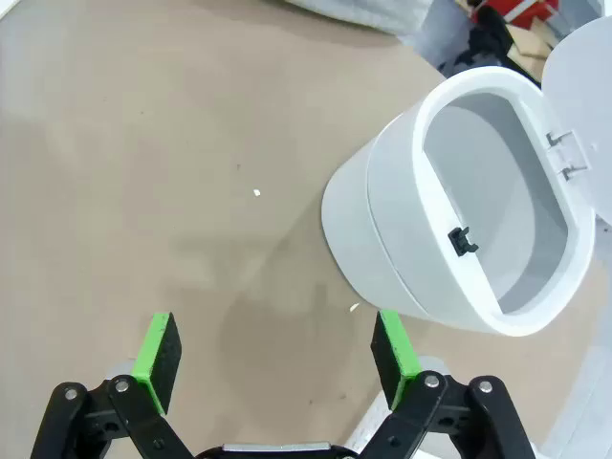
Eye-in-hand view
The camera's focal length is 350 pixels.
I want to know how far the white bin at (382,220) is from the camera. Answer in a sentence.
It's roughly 16.8 centimeters from the lens.
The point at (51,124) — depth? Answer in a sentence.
I'd estimate 21.6 centimeters.
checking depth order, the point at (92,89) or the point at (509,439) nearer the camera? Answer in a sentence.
The closer one is the point at (509,439).
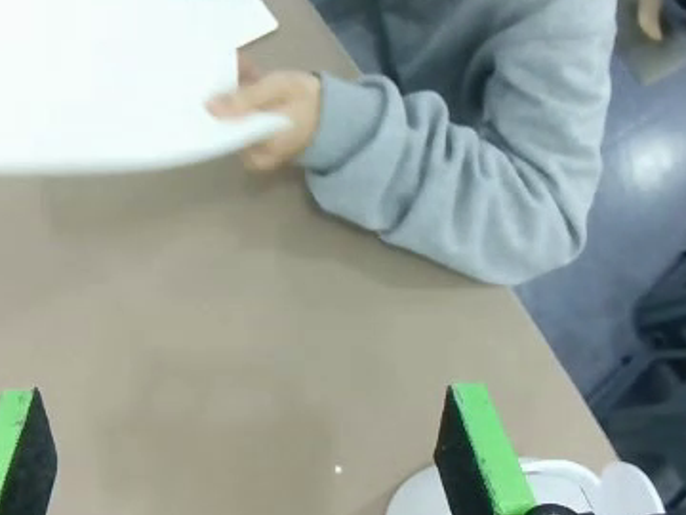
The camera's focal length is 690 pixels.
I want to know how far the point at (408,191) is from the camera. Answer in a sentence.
It's roughly 52.3 centimeters from the lens.
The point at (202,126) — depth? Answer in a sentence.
I'd estimate 43.1 centimeters.
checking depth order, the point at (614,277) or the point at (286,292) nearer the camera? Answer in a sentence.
The closer one is the point at (286,292).
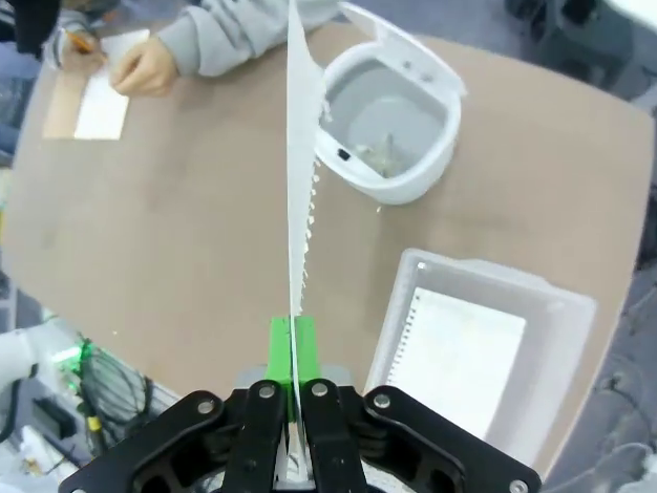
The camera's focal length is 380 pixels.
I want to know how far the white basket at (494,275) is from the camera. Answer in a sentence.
It's roughly 35.9 centimeters from the lens.
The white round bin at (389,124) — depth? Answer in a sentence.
I'd estimate 44.4 centimeters.
